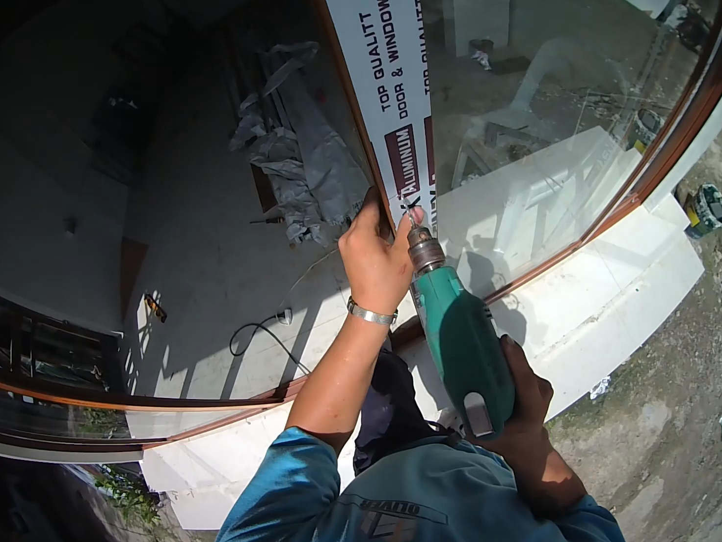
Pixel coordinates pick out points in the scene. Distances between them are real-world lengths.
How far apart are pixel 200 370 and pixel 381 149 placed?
152.9 centimetres

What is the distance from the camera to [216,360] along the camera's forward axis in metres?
1.338

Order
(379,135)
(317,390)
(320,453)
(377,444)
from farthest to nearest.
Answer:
(377,444), (317,390), (320,453), (379,135)

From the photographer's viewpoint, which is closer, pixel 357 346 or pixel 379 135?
pixel 379 135

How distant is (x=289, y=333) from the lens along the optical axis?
4.307 feet

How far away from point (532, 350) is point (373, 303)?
111.8cm

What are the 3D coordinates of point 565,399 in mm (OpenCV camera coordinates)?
(938, 609, 1082)

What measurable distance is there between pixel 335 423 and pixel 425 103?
1.072ft

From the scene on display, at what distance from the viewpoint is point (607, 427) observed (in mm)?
1018

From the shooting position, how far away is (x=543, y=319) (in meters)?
1.079

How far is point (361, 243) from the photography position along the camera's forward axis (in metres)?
0.286

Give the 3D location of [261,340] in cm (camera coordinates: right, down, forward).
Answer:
(-46.8, 32.2, 133.5)

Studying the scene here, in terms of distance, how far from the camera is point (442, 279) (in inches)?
9.21

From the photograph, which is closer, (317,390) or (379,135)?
(379,135)

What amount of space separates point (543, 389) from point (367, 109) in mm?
267

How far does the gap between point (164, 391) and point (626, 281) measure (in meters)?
2.486

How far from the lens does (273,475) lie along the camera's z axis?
24.1 cm

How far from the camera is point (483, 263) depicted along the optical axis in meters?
1.221

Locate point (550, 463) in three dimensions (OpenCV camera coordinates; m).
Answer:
(0.206, 0.219, 0.238)

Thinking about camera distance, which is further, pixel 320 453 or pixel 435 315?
pixel 320 453

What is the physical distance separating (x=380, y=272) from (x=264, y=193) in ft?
5.010

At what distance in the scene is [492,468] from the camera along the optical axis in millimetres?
351

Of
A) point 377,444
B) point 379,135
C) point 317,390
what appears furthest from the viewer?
point 377,444
